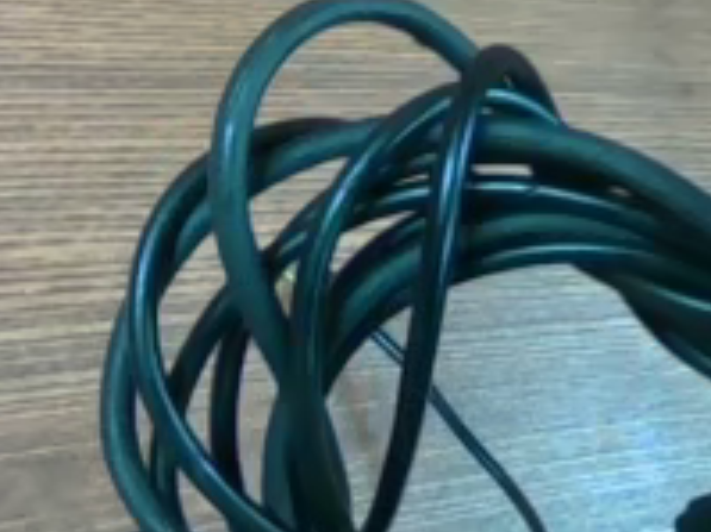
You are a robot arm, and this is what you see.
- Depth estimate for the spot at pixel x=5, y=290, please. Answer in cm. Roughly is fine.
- roughly 28cm
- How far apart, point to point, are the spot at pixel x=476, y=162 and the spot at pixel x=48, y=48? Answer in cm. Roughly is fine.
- roughly 19cm
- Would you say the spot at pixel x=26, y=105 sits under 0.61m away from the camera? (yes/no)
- yes
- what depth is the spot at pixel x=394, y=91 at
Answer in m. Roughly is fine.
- roughly 0.33m
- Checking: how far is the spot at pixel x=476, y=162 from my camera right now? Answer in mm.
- roughly 135mm
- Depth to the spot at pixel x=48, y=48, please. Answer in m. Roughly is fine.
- roughly 0.30m
